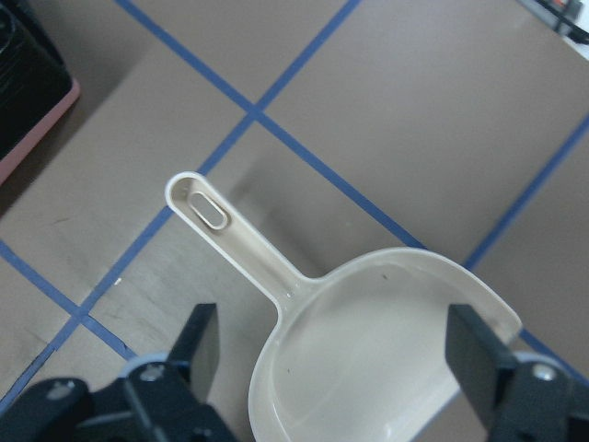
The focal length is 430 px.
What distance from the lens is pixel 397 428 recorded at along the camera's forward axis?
358 mm

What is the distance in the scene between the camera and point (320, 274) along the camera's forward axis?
0.378 m

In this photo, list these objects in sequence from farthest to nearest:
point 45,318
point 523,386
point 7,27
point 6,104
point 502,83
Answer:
point 502,83
point 45,318
point 6,104
point 7,27
point 523,386

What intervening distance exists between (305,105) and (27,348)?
32.2 centimetres

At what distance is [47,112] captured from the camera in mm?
371

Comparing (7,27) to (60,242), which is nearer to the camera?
(7,27)

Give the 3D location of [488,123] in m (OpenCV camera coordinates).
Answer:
(0.177, -0.089, 0.397)

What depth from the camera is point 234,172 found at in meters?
0.382

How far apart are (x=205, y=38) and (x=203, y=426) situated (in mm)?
381

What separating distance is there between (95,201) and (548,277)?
0.411 m

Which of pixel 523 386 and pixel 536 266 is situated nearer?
pixel 523 386

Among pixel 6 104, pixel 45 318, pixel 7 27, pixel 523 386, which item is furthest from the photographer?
pixel 45 318

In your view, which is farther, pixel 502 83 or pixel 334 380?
pixel 502 83

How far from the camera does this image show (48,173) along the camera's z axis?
0.376 meters

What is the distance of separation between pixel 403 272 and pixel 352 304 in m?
0.051

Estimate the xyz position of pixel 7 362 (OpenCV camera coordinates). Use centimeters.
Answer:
(-24.7, 12.1, 36.0)

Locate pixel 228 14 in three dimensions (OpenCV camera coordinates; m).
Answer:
(-0.065, -0.192, 0.397)

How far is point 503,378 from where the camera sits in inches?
4.17

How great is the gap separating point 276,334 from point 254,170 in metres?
0.144

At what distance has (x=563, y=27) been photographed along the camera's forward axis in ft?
1.340

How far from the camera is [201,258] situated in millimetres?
374

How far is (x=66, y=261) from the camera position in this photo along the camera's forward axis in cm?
36.8

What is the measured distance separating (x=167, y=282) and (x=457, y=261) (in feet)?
0.847
